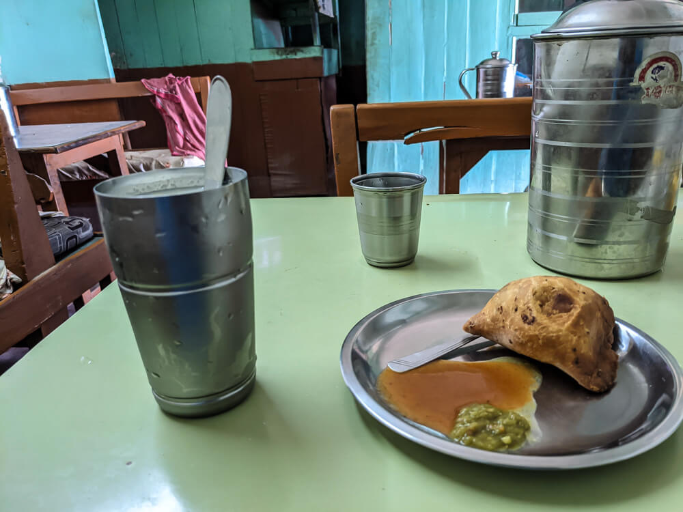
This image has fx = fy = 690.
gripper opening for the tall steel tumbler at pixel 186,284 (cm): 8
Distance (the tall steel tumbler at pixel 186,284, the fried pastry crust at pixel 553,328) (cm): 24
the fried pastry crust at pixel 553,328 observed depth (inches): 18
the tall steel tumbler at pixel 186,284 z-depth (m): 0.43
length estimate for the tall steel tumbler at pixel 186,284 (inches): 6
